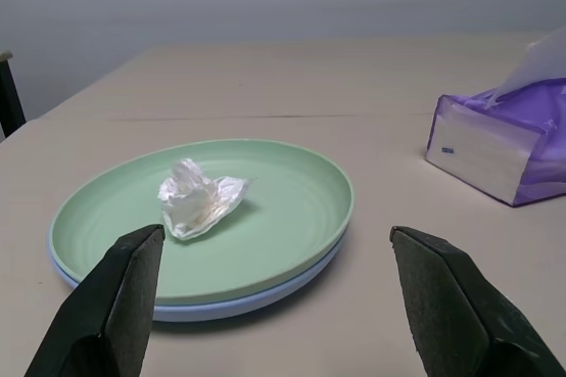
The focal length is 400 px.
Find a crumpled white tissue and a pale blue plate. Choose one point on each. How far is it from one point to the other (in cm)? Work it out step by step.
Crumpled white tissue: at (199, 199), depth ≈ 25.2 cm
Pale blue plate: at (237, 305), depth ≈ 19.3 cm
Difference in the image plane ≈ 5.5 cm
Depth difference = 25.2 − 19.3 = 5.9 cm
Distance = √(difference in the image plane² + depth difference²) = √(5.5² + 5.9²) = 8.1 cm
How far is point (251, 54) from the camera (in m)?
0.876
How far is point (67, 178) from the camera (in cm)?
37.6
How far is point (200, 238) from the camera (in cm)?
25.7
